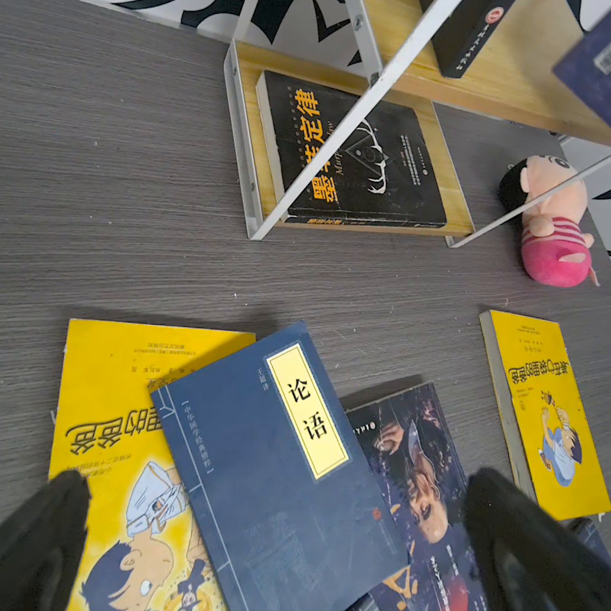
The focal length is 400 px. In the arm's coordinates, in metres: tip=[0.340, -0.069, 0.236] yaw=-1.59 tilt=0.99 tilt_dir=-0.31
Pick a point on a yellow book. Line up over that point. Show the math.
Yellow book: pixel (144, 590)
Going straight down, the gripper lands at: (144, 485)
Offset right in the picture ≈ 0.008 m
Offset up in the picture ≈ -0.055 m
Picture right, in the arm's axes = (cos(yaw), sin(yaw)) = (cos(-1.59), sin(-1.59)) = (-0.019, -1.000)
Picture up, in the arm's axes = (-sin(yaw), cos(yaw)) = (1.000, -0.019)
Move = offset right × picture right + offset up × picture up = 0.008 × (-0.019, -1.000) + (-0.055) × (1.000, -0.019) = (-0.055, -0.007) m
Target = tip + move = (0.340, -0.069) + (-0.055, -0.007) = (0.285, -0.076) m
Distance to move = √((-0.055)² + (-0.007)²) = 0.055 m
Lined up already (within 0.02 m)? 0.055 ≥ 0.02, so no
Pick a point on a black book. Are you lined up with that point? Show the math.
Black book: pixel (376, 184)
Going straight down, the gripper lands at: (144, 485)
Offset right in the picture ≈ 0.195 m
Offset up in the picture ≈ 0.262 m
Picture right, in the arm's axes = (cos(yaw), sin(yaw)) = (cos(-1.59), sin(-1.59)) = (-0.019, -1.000)
Picture up, in the arm's axes = (-sin(yaw), cos(yaw)) = (1.000, -0.019)
Move = offset right × picture right + offset up × picture up = 0.195 × (-0.019, -1.000) + 0.262 × (1.000, -0.019) = (0.258, -0.200) m
Target = tip + move = (0.340, -0.069) + (0.258, -0.200) = (0.598, -0.269) m
Distance to move = √(0.258² + (-0.200)²) = 0.326 m
Lined up (within 0.02 m)? 0.326 ≥ 0.02, so no
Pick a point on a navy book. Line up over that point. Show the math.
Navy book: pixel (431, 602)
Going straight down, the gripper lands at: (144, 485)
Offset right in the picture ≈ 0.240 m
Offset up in the picture ≈ -0.083 m
Picture right, in the arm's axes = (cos(yaw), sin(yaw)) = (cos(-1.59), sin(-1.59)) = (-0.019, -1.000)
Picture up, in the arm's axes = (-sin(yaw), cos(yaw)) = (1.000, -0.019)
Move = offset right × picture right + offset up × picture up = 0.240 × (-0.019, -1.000) + (-0.083) × (1.000, -0.019) = (-0.088, -0.238) m
Target = tip + move = (0.340, -0.069) + (-0.088, -0.238) = (0.252, -0.307) m
Distance to move = √((-0.088)² + (-0.238)²) = 0.254 m
Lined up already (within 0.02 m)? 0.254 ≥ 0.02, so no
